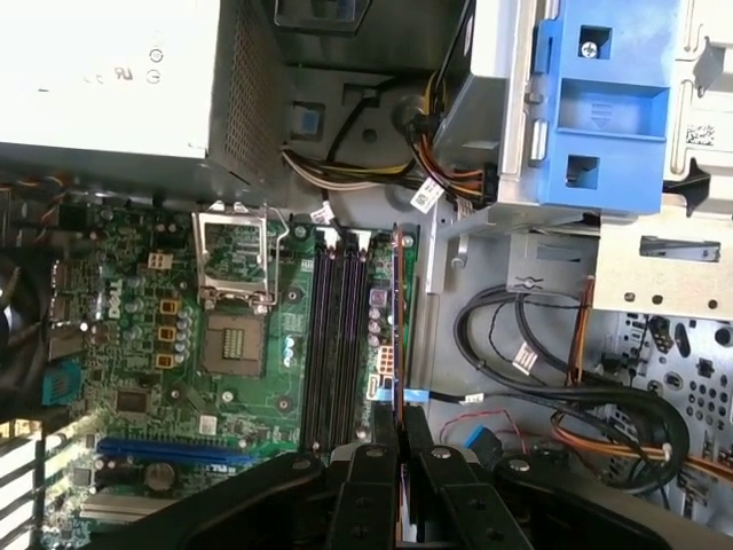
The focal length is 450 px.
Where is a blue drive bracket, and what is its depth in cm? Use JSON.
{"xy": [604, 56], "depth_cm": 15.3}
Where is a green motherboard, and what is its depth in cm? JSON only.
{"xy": [197, 383], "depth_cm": 31.1}
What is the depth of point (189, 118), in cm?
16.2
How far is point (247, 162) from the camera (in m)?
0.216
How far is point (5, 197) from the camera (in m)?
0.243
